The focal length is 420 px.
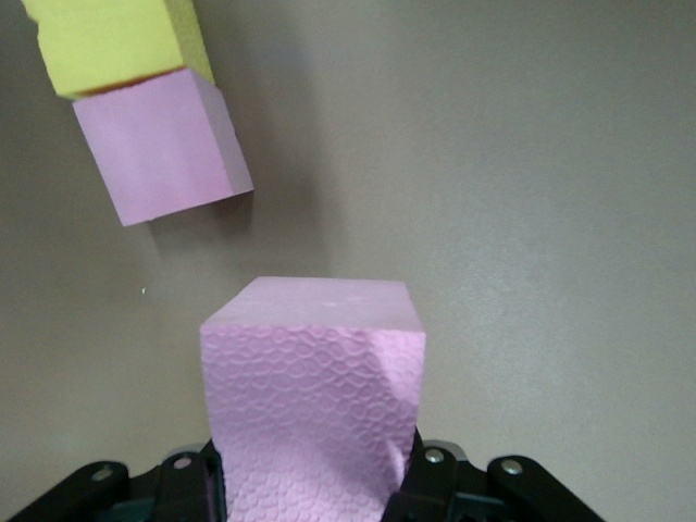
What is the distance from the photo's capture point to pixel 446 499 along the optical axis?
9.0 cm

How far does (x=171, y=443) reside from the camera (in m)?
0.308

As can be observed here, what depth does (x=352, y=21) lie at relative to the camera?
23.8 centimetres

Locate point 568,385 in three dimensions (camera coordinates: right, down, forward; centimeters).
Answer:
(15.1, 8.5, 28.9)

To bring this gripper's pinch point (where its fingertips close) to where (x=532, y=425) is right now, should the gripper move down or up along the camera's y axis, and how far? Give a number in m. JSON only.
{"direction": "down", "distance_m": 0.057}

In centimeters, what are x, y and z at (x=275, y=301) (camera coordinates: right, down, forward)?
(-2.4, 1.3, 13.5)

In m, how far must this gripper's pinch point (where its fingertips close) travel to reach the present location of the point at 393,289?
0.056

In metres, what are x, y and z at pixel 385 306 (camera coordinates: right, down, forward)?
(0.011, 0.014, 0.137)

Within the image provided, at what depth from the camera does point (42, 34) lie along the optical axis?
0.615 ft

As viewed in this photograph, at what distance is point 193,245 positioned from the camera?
0.272 metres

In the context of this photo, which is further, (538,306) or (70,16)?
(538,306)

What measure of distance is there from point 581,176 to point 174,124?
0.230 m

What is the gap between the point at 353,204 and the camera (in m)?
0.263

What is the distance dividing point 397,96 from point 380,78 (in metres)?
0.014

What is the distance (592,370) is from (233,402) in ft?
0.864

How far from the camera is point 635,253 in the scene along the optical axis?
0.867 feet

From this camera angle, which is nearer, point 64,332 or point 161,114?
point 161,114

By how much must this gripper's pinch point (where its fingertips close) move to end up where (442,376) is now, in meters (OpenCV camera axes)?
(0.074, 0.019, 0.127)

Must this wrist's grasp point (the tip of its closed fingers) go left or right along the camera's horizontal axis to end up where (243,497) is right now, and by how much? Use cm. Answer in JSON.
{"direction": "left", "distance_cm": 2.0}

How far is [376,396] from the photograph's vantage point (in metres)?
0.112

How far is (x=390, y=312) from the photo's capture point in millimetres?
129

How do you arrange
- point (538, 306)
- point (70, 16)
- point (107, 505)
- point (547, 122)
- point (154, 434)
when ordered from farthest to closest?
point (154, 434)
point (538, 306)
point (547, 122)
point (70, 16)
point (107, 505)

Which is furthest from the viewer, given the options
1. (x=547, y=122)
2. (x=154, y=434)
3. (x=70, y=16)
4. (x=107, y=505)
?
(x=154, y=434)

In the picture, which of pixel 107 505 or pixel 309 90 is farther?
pixel 309 90

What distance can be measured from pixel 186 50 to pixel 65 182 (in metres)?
0.129

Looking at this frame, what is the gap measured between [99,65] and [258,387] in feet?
0.563

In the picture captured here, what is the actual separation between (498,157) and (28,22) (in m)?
0.286
